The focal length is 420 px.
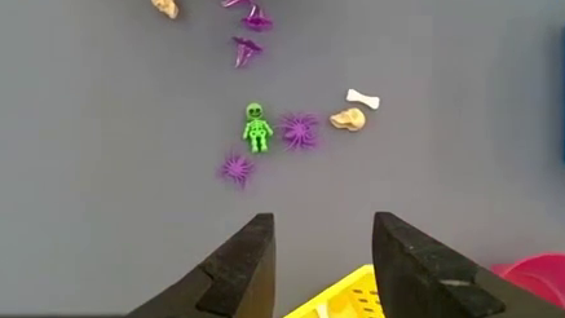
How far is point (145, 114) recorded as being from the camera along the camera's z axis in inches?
11.80

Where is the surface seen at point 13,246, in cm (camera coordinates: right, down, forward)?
(-17.6, 5.7, 27.6)

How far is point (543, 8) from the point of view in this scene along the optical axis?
352 mm

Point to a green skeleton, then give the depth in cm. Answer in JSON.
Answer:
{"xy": [255, 127], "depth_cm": 29.6}

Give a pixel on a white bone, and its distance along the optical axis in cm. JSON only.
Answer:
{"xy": [362, 97], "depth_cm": 31.5}

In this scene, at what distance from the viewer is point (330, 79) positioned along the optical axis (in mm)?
319

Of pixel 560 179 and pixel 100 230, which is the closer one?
pixel 100 230

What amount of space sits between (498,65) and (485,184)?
0.10m

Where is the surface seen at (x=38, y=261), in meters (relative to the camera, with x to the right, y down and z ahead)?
(-0.160, 0.067, 0.276)

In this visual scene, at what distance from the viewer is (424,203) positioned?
1.018ft

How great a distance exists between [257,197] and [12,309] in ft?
0.57

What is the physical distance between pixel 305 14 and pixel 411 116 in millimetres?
113

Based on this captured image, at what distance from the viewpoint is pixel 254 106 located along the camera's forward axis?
0.30m

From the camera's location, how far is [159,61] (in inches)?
12.11

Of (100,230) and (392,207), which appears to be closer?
(100,230)

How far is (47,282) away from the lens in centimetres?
27.5

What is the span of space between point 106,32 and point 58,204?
0.413ft

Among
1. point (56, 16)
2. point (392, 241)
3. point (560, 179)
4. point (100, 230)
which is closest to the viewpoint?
point (392, 241)

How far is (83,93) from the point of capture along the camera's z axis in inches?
11.73
